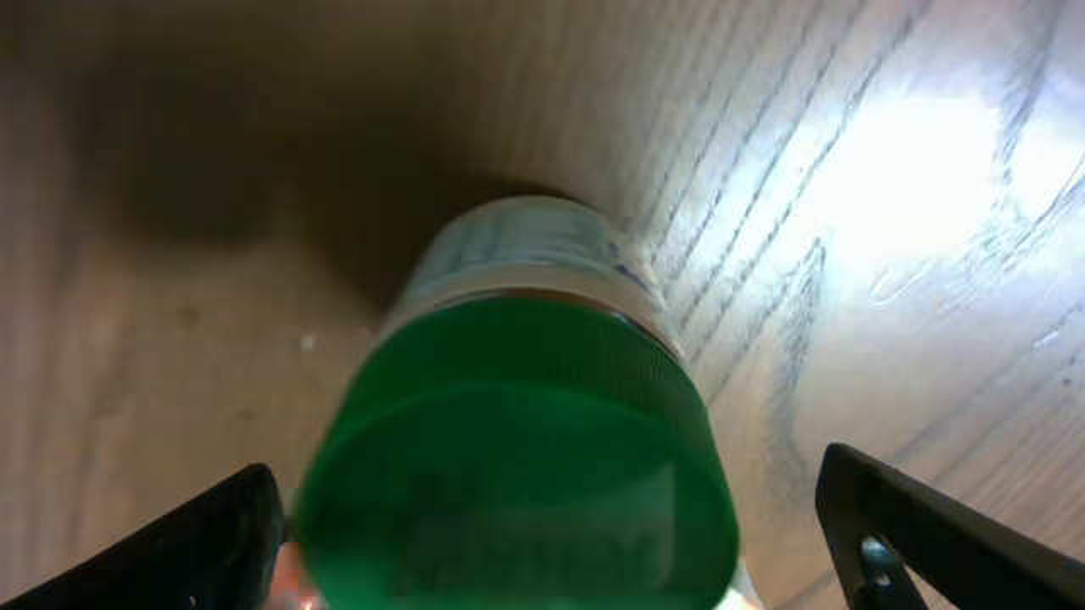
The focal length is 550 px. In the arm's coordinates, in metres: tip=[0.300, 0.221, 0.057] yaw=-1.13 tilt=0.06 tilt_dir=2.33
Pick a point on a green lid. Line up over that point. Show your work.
Green lid: at (528, 458)
Where the gripper would land: (536, 504)
Error right in the image ~ -0.001 m
Error up in the image ~ 0.025 m
Image right, in the arm's axes = (cos(yaw), sin(yaw)) = (cos(-1.13), sin(-1.13)) = (0.427, -0.904)
Image up, in the arm's axes = (-sin(yaw), cos(yaw)) = (0.904, 0.427)
Move = error right * image right + error up * image up = -0.001 * (0.427, -0.904) + 0.025 * (0.904, 0.427) = (0.022, 0.012) m
Goal = tip + move = (0.300, 0.221) + (0.022, 0.012) = (0.322, 0.233) m
Distance to move = sqrt(0.022**2 + 0.012**2) = 0.025 m
Already lined up (within 0.02 m)? 0.025 >= 0.02, so no
